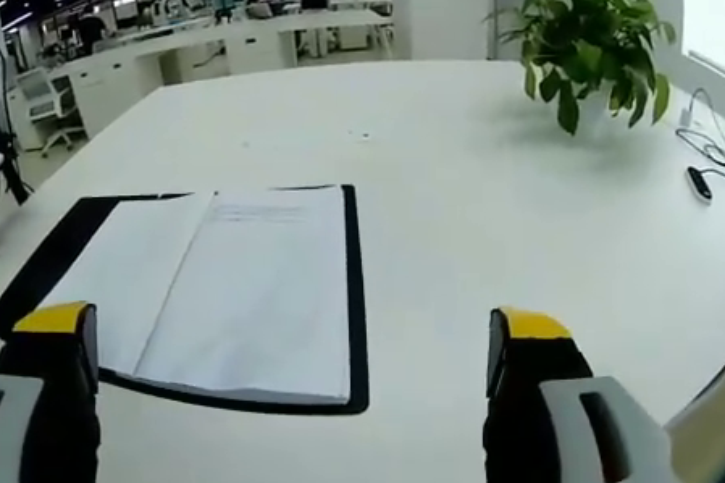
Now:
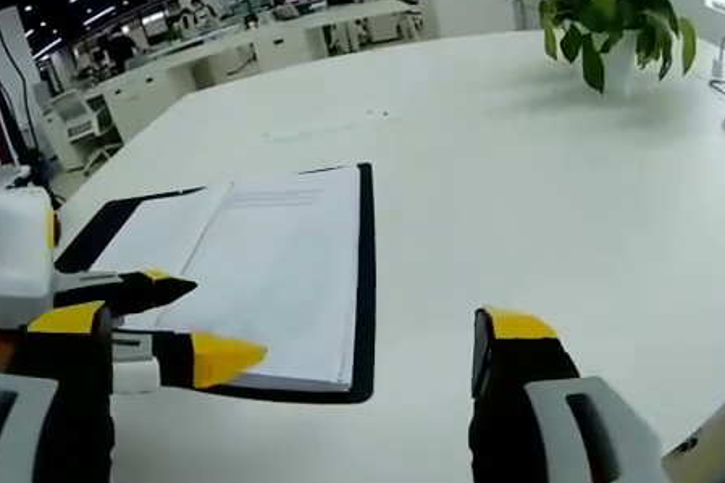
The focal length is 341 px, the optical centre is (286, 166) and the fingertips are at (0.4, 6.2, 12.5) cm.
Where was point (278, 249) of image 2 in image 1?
[268, 266]
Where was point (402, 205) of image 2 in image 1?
[386, 230]
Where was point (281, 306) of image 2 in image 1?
[275, 323]
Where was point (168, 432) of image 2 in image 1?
[163, 441]
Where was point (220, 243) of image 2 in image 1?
[207, 256]
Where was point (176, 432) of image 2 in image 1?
[168, 440]
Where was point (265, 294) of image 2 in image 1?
[258, 311]
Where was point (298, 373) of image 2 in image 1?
[294, 388]
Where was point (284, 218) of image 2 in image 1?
[272, 235]
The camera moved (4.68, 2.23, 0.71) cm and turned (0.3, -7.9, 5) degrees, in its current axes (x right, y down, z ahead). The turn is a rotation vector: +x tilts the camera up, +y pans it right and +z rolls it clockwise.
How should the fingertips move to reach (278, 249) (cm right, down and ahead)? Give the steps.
Match in image 1: (268, 266)
Lens distortion: small
Corrected for the turn = (268, 266) rotated by (-0.3, 7.9, -5) degrees = (324, 267)
Parallax in x = 324 - 278 = 46 px
Pixels from centre = 324 - 286 = 38 px
Depth = (focal length * move right - pixels from centre * move ahead) / parallax = (341 * 4.68 - 38 * 0.71) / 46 = (1595.88 - 26.98) / 46 = 1568.9 / 46 = 34.1 cm
Right of the camera ~ -0.8 cm
Down from the camera ~ 8.5 cm
From the fingertips = (right, down, depth) - fingertips = (-0.8, 8.5, 34.1) - (0.4, 6.2, 12.5) = (-1.2, 2.3, 21.6) cm
Between the fingers? no
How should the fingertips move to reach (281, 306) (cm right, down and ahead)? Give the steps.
Match in image 1: (275, 323)
Lens distortion: small
Corrected for the turn = (275, 323) rotated by (-0.3, 7.9, -5) degrees = (336, 325)
Parallax in x = 336 - 281 = 55 px
Pixels from centre = 336 - 286 = 50 px
Depth = (focal length * move right - pixels from centre * move ahead) / parallax = (341 * 4.68 - 50 * 0.71) / 55 = (1595.88 - 35.5) / 55 = 1560.38 / 55 = 28.4 cm
Right of the camera ~ -0.4 cm
Down from the camera ~ 12.4 cm
From the fingertips = (right, down, depth) - fingertips = (-0.4, 12.4, 28.4) - (0.4, 6.2, 12.5) = (-0.8, 6.2, 15.9) cm
Between the fingers? no
